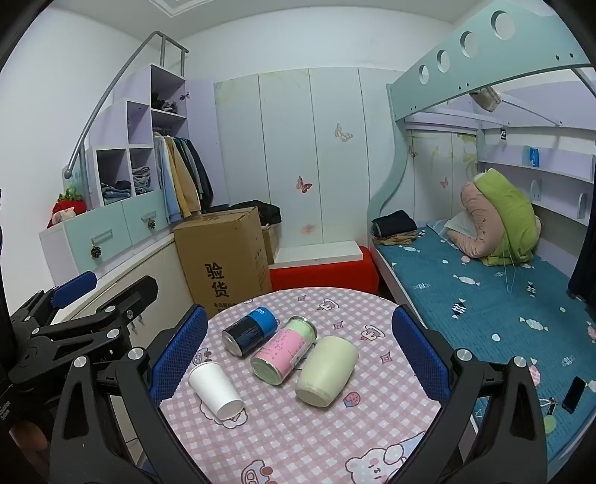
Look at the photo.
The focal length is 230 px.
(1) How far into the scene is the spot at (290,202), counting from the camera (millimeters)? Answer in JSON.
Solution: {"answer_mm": 1793}
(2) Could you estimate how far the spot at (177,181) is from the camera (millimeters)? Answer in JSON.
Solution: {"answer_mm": 1251}
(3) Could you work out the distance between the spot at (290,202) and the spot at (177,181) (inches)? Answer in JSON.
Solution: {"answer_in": 34.5}
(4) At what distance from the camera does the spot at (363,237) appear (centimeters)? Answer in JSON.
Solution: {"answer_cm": 185.8}
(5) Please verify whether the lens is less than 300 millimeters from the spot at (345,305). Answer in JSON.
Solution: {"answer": false}
